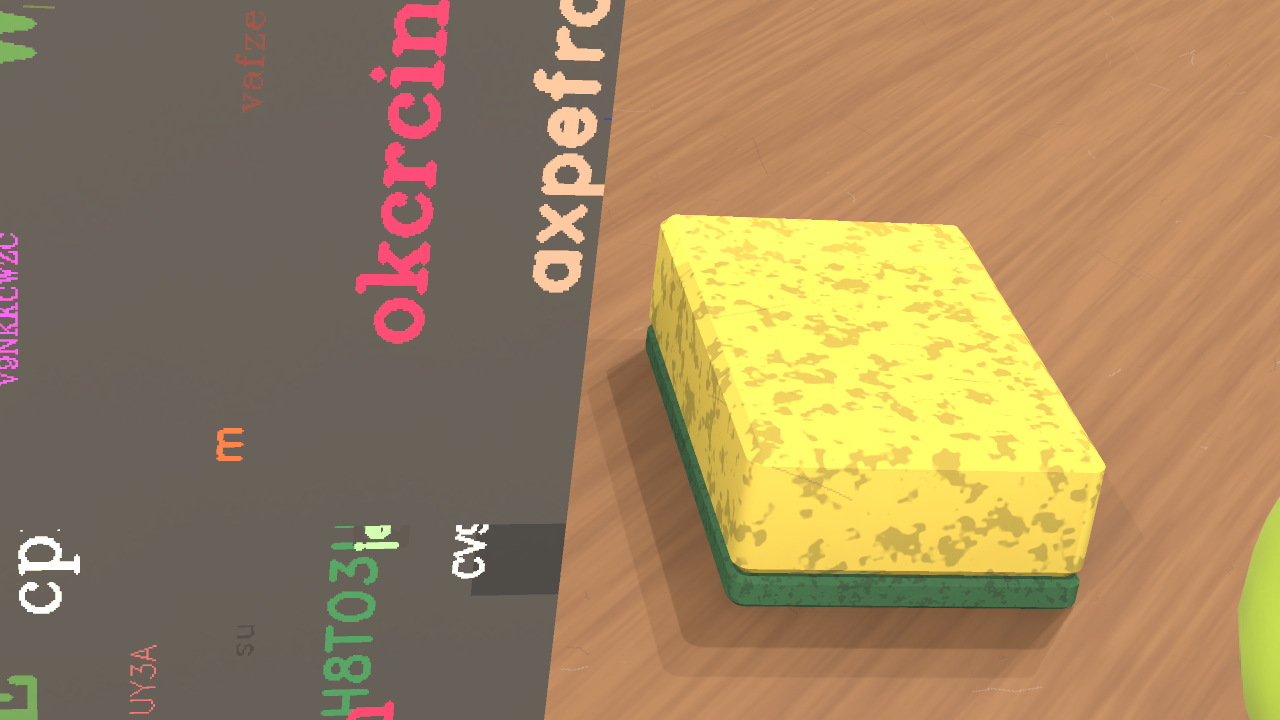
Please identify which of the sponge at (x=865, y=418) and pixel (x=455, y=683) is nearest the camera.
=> pixel (x=455, y=683)
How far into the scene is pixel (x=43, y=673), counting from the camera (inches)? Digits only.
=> 10.1
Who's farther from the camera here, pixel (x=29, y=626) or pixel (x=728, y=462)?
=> pixel (x=728, y=462)
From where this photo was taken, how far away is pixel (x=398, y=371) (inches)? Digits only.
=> 9.8
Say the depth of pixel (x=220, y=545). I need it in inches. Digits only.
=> 10.0
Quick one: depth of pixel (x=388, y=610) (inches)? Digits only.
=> 10.3
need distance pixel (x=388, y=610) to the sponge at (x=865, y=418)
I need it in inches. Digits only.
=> 6.8
